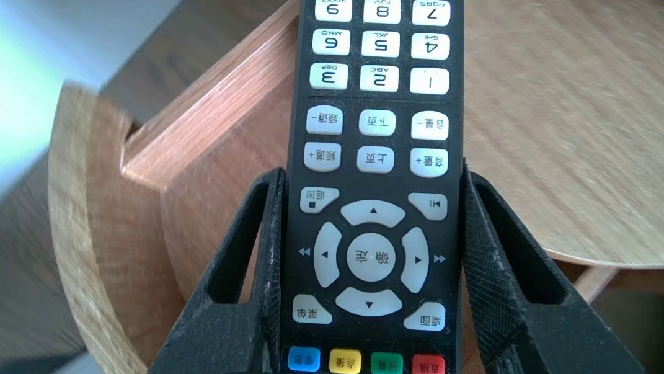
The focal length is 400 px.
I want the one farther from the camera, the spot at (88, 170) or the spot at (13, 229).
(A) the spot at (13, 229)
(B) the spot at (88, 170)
A
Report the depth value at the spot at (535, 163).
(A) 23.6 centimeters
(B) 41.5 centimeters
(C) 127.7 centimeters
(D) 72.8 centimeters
A
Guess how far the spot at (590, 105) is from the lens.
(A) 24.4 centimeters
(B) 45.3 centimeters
A
